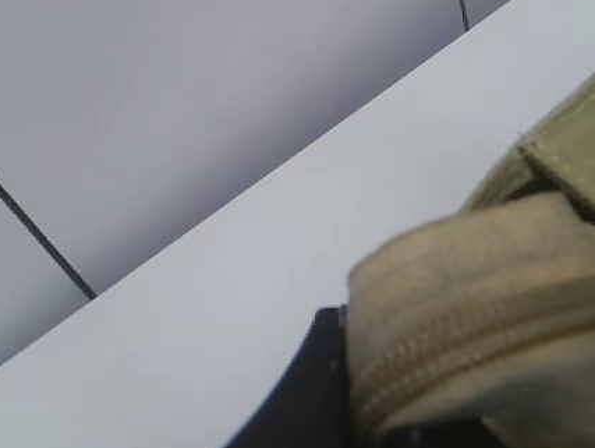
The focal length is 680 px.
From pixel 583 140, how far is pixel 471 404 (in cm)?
7.7

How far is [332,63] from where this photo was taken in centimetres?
51.4

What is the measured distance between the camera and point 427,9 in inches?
21.57

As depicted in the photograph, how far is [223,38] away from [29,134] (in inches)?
5.26

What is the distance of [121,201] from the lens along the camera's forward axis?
0.461 metres

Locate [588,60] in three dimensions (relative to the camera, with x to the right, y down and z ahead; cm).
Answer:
(19.7, -11.0, 44.6)

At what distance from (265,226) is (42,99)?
14.9cm

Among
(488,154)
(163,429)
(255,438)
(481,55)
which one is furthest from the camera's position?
(481,55)

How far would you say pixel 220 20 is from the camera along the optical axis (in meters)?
0.445

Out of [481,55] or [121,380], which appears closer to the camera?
[121,380]

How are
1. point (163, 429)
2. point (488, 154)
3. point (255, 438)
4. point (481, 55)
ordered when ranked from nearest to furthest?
1. point (255, 438)
2. point (163, 429)
3. point (488, 154)
4. point (481, 55)

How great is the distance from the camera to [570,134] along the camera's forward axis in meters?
0.137

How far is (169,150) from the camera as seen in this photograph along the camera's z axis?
1.527 ft

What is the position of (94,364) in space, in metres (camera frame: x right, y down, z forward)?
(-0.115, 0.079, 0.409)

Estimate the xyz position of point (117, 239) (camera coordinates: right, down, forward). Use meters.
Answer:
(-0.120, 0.010, 0.472)

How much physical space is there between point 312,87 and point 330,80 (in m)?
0.017

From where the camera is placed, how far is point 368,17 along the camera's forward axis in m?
0.515

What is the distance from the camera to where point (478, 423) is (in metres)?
0.082

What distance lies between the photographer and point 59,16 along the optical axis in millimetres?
387

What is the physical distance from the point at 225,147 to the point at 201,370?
6.82 inches

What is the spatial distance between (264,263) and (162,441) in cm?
11.4

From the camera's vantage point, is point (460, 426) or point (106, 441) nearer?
point (460, 426)

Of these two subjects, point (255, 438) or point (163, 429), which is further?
point (163, 429)
